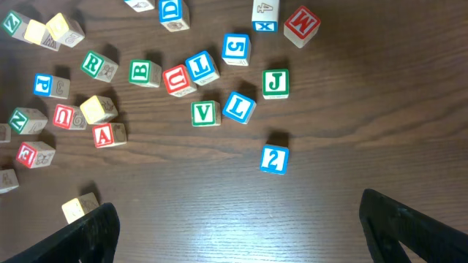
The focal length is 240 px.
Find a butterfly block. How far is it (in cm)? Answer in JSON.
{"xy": [99, 66], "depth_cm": 32.0}
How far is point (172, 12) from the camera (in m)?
0.299
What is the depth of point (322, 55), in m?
0.294
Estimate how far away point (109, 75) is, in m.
0.343
